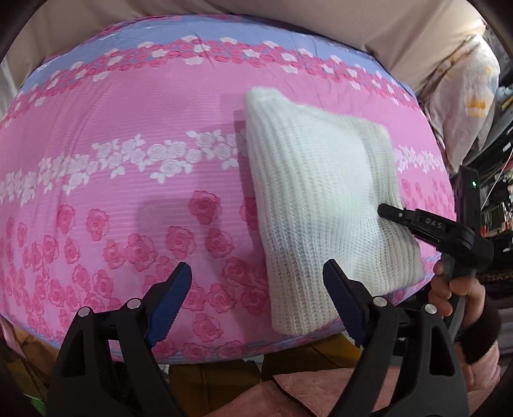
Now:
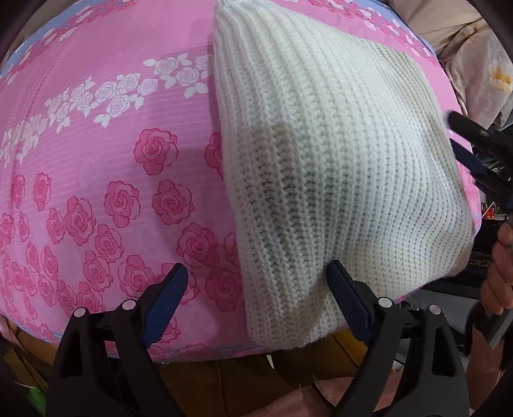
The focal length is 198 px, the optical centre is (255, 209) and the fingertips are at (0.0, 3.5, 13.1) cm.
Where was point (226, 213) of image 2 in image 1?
[255, 251]
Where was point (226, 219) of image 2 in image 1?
[255, 255]
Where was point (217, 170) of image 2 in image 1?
[249, 223]
